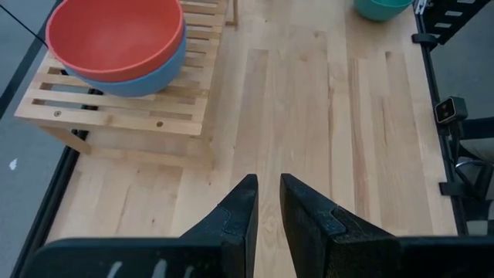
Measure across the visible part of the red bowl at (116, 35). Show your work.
Physical span ≈ 14.0 cm
Edge pixels: (46, 40), (180, 40)
Apparent span = 180 - 46 = 134 px
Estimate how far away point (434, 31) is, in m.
0.819
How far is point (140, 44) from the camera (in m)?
0.332
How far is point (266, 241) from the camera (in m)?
0.434
